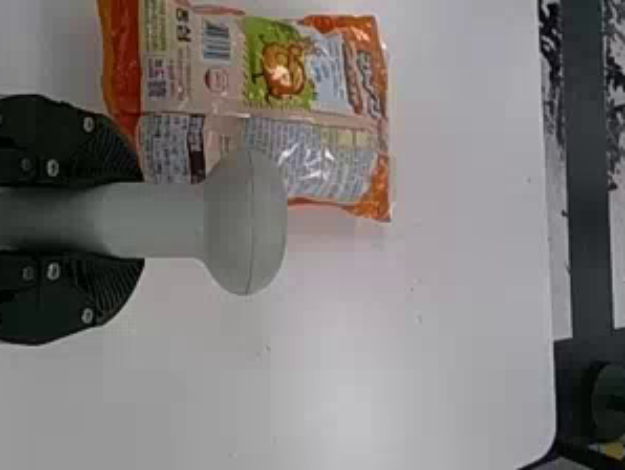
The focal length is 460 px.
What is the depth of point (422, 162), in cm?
44.9
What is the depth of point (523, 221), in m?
0.522
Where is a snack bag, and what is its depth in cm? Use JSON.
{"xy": [227, 80], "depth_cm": 27.6}
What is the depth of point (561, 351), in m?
1.806
